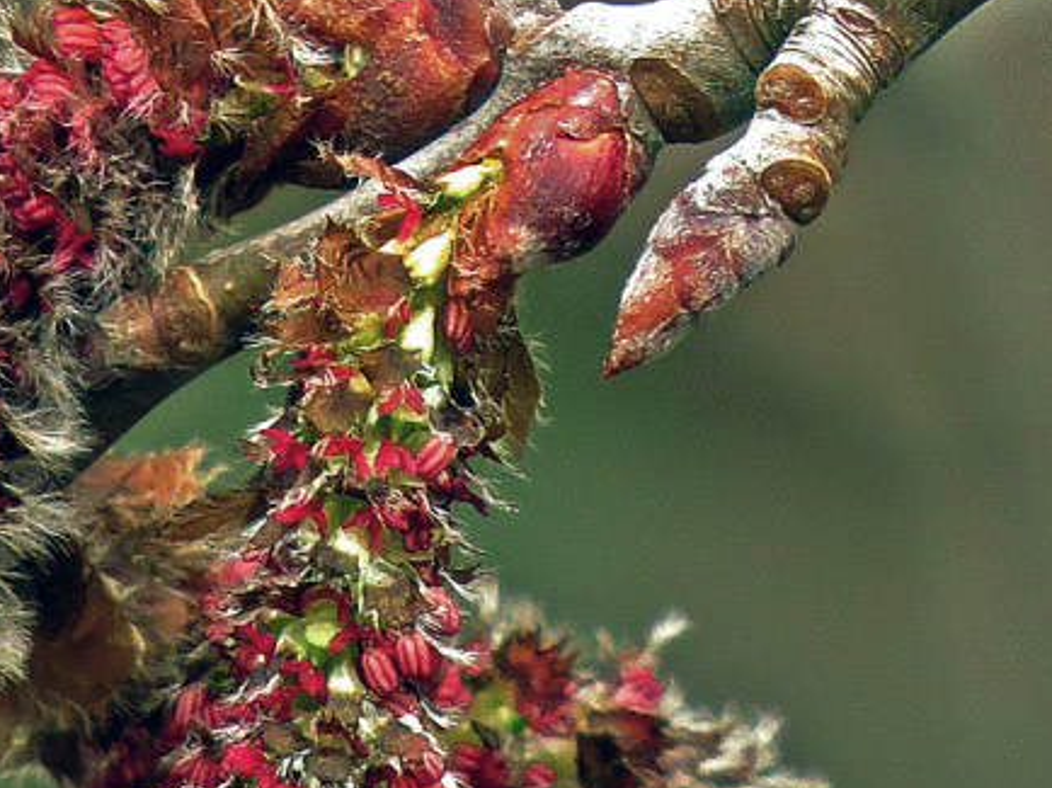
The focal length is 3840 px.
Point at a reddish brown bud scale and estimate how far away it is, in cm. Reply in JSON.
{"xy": [406, 49], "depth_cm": 16.2}
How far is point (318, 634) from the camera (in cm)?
15.3
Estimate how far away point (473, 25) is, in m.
0.163
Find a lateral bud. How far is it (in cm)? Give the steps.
Position in the image: (759, 183)
Endpoints: (619, 372), (876, 13)
Span in the image = sqrt((876 - 619)**2 + (372 - 13)**2) = 442 px
True span ~ 1.7 cm
Depth = focal length * true span / span in the image = 3840 * 1.7 / 442 = 14.8 cm
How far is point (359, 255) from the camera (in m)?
0.154
